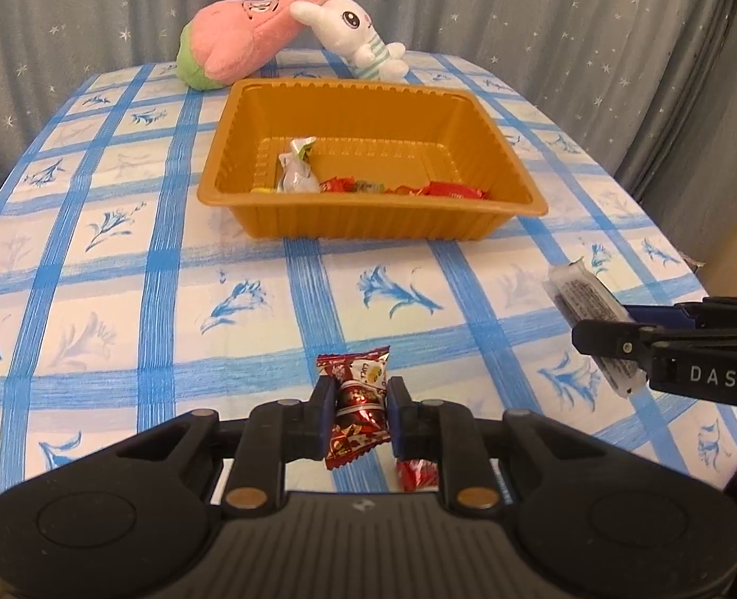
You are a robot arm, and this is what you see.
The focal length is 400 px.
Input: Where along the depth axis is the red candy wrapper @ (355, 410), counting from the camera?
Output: The picture puts the red candy wrapper @ (355, 410) at a depth of 0.144m.
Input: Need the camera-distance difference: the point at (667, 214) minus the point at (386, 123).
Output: Subtracting the depth of the point at (386, 123) from that of the point at (667, 214) gives 0.663m.
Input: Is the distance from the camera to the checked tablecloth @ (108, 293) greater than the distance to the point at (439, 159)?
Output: no
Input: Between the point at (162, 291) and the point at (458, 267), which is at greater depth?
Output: Comparing the point at (162, 291) with the point at (458, 267), the object at greater depth is the point at (458, 267).
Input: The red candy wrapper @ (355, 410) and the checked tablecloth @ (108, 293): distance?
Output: The segment joining the red candy wrapper @ (355, 410) and the checked tablecloth @ (108, 293) has a length of 0.234m.
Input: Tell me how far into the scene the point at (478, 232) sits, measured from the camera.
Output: In this image, the depth of the point at (478, 232) is roughly 0.338m.
